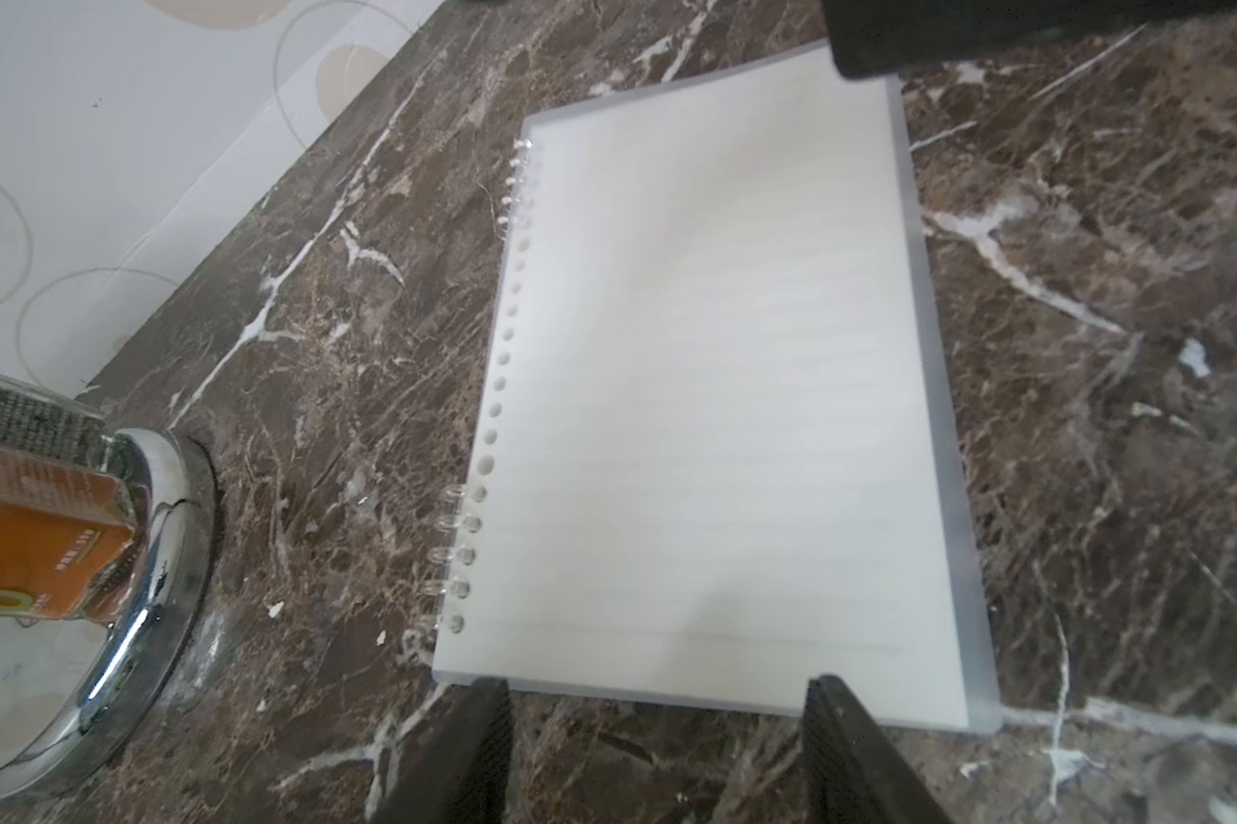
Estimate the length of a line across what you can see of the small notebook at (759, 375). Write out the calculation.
True span ≈ 15.9 cm
Opposite edges: (490, 350), (948, 393)
Span in pixels = √((948 - 490)² + (393 - 350)²) = 460 px
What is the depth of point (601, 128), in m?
0.24
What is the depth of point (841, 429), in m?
0.16
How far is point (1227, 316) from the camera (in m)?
0.13
